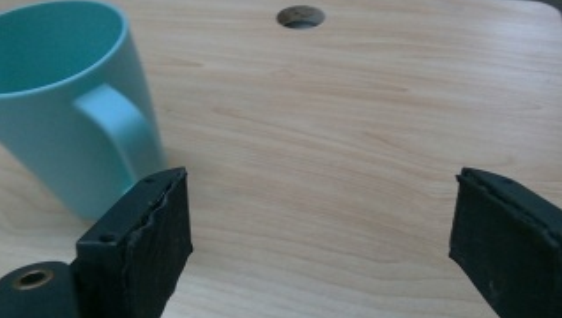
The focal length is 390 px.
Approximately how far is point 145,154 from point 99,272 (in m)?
0.113

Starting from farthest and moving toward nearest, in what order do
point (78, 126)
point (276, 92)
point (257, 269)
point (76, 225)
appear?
point (276, 92)
point (76, 225)
point (257, 269)
point (78, 126)

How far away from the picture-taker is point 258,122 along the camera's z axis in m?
0.288

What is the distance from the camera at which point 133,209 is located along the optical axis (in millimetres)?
75

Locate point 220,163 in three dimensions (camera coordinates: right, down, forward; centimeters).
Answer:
(-4.1, 0.3, 26.2)

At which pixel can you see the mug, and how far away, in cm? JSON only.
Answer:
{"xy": [46, 94], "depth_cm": 15.9}

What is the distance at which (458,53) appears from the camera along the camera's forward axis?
33.8 cm

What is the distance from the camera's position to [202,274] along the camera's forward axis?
0.679 feet

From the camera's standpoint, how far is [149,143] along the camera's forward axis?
0.170 meters

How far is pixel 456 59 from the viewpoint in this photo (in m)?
0.332

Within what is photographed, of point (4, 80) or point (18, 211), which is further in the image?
point (18, 211)

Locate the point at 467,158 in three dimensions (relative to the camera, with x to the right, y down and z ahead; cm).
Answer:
(12.5, -0.1, 25.4)

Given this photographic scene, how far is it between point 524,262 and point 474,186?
0.020 m

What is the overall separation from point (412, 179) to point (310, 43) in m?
0.178

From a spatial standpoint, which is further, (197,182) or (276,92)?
(276,92)

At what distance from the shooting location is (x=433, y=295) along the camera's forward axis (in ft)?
0.629

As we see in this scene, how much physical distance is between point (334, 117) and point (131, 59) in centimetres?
15.1

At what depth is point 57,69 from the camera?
23.1 cm
